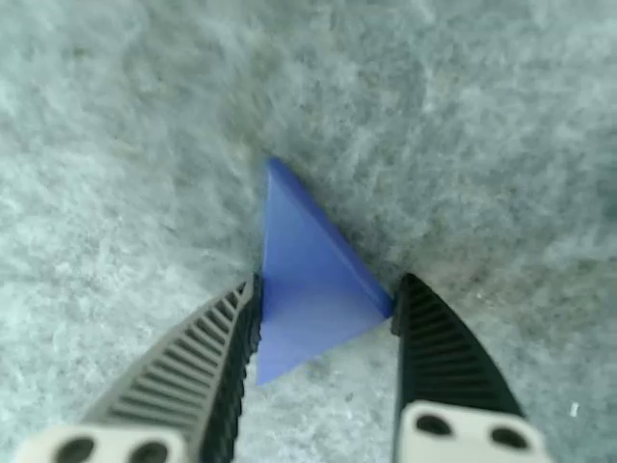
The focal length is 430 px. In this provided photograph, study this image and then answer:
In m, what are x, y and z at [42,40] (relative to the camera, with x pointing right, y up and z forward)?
(-0.061, 0.044, 0.101)

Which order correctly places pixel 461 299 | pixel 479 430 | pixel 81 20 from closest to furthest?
pixel 479 430 → pixel 81 20 → pixel 461 299

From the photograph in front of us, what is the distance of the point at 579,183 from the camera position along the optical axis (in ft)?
0.35

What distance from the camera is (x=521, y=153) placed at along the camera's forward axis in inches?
4.10

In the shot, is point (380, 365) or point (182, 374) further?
point (380, 365)

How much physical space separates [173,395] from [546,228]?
0.10 meters

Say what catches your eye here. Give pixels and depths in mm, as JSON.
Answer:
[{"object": "bluish triangle", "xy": [304, 261], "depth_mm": 109}]

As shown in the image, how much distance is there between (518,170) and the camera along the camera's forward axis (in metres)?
0.11

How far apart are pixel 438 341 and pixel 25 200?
109mm

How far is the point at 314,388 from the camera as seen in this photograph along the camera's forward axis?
0.433 feet

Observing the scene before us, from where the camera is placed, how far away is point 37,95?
10.5 centimetres

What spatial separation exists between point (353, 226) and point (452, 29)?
50 mm

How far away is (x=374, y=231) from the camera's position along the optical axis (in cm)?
11.3

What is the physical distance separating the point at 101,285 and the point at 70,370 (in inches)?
1.31

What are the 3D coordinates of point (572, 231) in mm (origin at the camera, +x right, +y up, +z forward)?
(67, 0, 111)

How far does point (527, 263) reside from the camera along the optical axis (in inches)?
4.50

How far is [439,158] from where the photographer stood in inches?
4.15

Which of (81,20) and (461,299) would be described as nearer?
(81,20)
